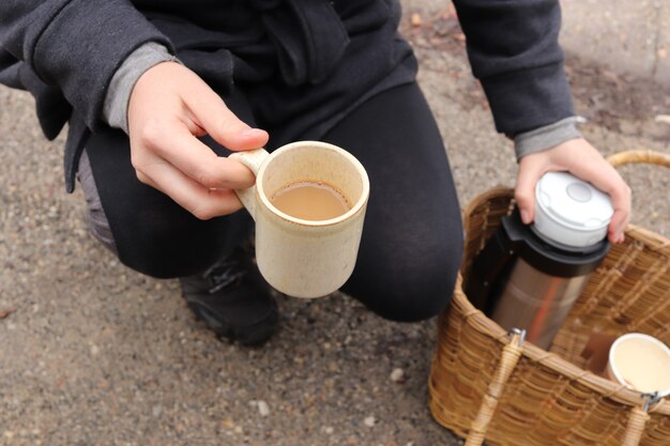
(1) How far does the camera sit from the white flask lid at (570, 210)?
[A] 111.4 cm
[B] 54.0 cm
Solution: [A]
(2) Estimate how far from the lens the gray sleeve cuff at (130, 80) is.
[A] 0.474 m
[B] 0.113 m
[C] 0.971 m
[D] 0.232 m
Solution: [C]
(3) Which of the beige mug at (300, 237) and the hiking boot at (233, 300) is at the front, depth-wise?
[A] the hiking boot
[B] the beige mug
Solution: [B]
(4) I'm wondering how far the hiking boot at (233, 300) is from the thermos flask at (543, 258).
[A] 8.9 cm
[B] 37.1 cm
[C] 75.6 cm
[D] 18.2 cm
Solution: [B]
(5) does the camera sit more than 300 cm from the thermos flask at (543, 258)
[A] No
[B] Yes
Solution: [A]
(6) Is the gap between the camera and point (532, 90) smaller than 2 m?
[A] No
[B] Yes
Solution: [B]
